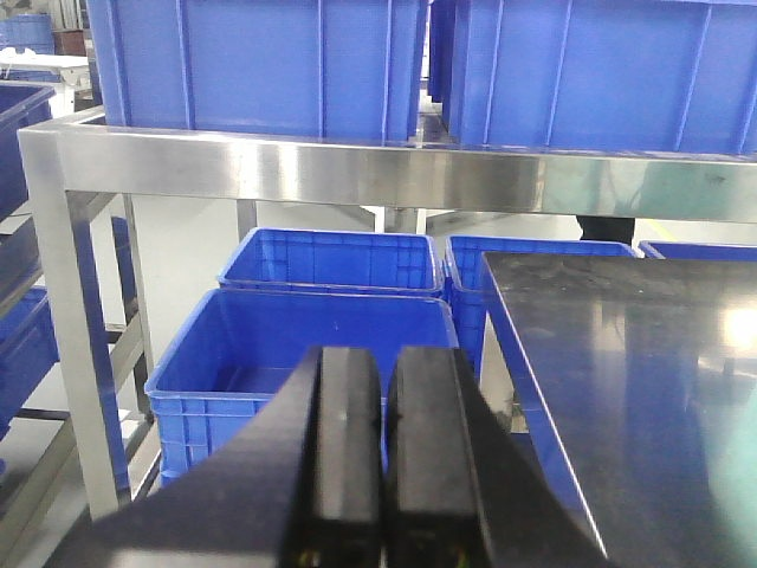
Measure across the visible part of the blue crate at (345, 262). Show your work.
Actual span ≈ 40.2 cm
Edge pixels: (230, 258), (441, 266)
Span in the image = √((441 - 230)² + (266 - 258)²) = 211 px
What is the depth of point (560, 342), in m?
0.445
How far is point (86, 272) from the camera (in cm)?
63.1
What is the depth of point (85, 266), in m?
0.626
